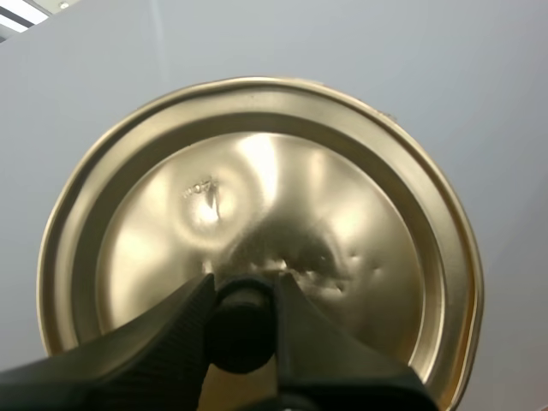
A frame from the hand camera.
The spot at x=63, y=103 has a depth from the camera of 17.8 inches.
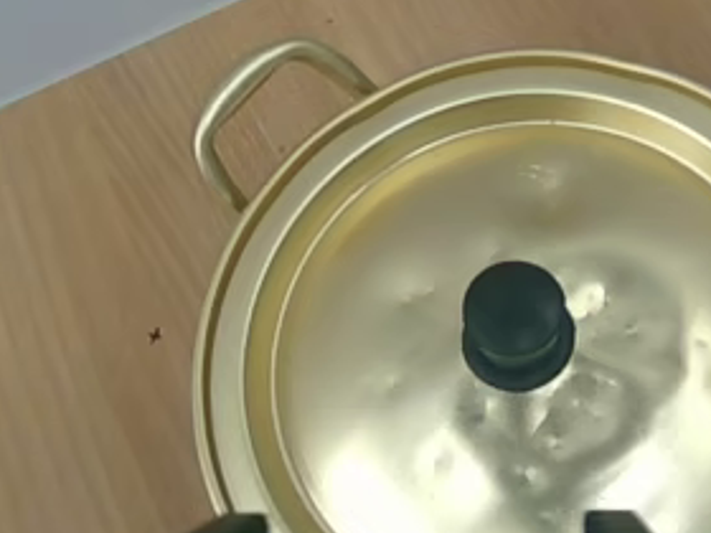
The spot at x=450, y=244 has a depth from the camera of 10.1 inches.
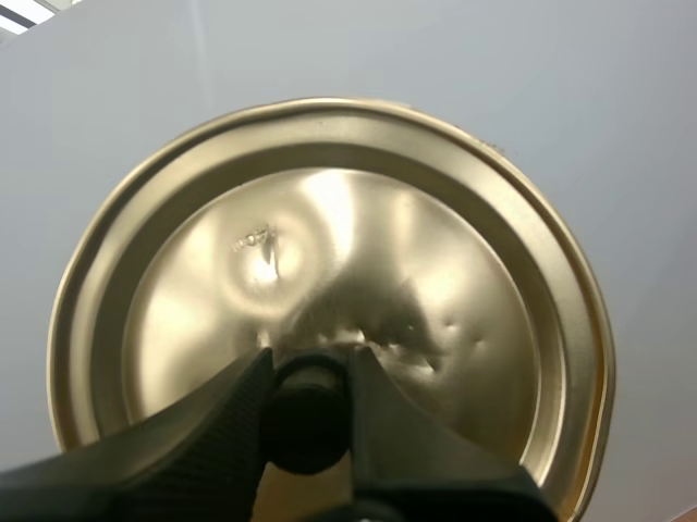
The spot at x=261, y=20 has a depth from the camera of 17.0 inches.
